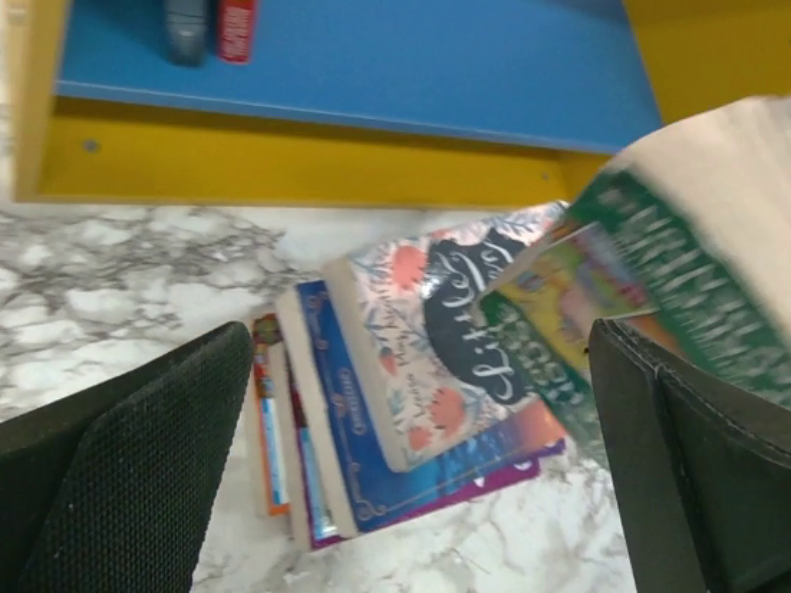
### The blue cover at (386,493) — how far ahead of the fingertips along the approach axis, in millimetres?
43 millimetres

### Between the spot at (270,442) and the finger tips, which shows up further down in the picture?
the spot at (270,442)

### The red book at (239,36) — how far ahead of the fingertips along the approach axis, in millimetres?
207 millimetres

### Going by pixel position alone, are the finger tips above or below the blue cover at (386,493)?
above

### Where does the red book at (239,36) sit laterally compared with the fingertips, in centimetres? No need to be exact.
left: 10 centimetres

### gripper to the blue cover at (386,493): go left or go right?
left

